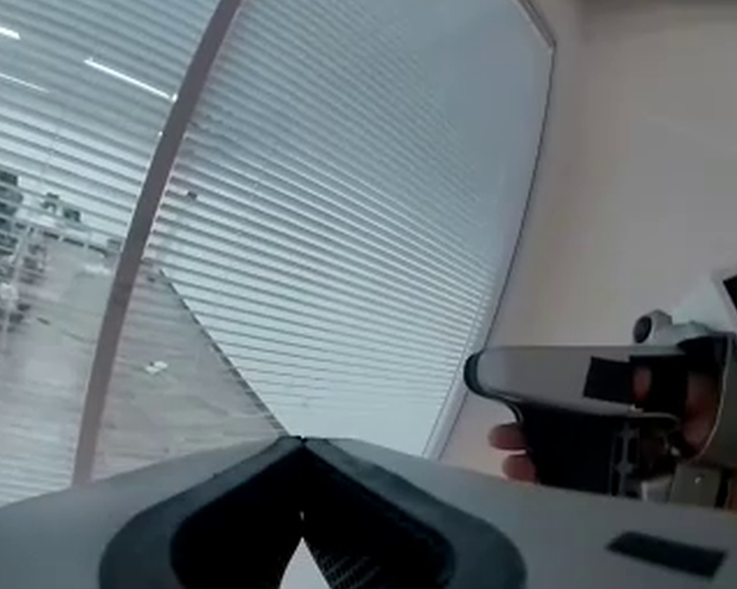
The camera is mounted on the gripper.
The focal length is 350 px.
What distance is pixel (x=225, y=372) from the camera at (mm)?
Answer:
648 mm
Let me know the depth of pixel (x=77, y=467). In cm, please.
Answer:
47 cm
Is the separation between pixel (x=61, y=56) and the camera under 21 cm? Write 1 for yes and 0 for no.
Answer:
0
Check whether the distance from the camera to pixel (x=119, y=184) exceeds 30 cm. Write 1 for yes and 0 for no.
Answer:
1
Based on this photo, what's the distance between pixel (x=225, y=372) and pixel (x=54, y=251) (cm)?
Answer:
39 cm
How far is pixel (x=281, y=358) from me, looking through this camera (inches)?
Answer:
29 in
